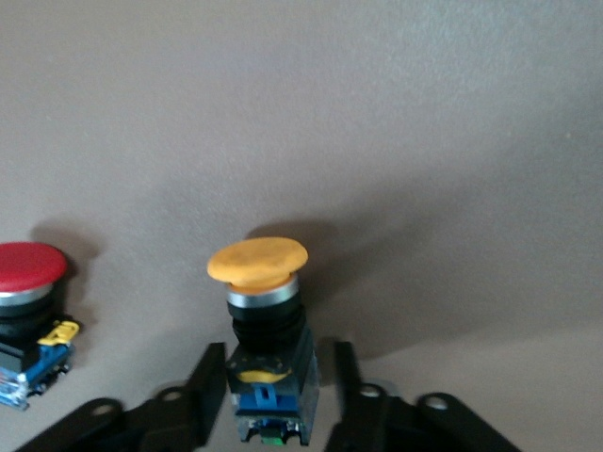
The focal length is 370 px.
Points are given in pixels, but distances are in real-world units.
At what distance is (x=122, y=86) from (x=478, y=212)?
156 mm

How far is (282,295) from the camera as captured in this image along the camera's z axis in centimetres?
13.6

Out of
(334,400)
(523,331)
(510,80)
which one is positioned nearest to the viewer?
(510,80)

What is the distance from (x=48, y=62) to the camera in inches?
6.21

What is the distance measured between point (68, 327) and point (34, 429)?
96 millimetres

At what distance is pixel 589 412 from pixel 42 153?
0.270 metres

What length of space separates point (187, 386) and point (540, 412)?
14.9 centimetres

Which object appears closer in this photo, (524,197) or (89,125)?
(524,197)

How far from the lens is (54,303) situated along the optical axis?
18.3 cm

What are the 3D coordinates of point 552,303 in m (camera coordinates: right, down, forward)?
(0.100, 0.031, 0.144)

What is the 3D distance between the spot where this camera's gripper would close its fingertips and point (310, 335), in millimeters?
18

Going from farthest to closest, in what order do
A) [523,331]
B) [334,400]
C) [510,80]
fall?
[334,400] > [523,331] > [510,80]

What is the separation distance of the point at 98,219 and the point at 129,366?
82mm

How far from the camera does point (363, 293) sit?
0.160 meters

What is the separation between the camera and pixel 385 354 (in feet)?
0.541

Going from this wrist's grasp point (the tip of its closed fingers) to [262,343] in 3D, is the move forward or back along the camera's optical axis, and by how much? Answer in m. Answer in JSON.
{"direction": "back", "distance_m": 0.024}

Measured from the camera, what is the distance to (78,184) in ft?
0.562

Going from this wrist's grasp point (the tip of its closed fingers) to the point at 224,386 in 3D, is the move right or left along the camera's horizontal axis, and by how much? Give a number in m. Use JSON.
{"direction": "left", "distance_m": 0.023}

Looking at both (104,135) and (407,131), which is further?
(104,135)

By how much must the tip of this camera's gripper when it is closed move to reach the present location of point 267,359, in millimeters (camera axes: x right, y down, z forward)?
(-3, -10, -26)

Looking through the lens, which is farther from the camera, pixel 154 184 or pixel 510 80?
pixel 154 184

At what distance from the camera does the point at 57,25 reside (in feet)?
0.500

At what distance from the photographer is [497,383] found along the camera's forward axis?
0.158m

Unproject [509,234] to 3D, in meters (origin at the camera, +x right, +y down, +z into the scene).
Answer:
(0.080, 0.003, 0.141)

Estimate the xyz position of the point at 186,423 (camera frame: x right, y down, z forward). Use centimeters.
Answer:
(-3.1, 5.2, 9.6)

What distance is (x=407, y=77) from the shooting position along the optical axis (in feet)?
0.438

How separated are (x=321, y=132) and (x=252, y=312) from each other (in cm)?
7.5
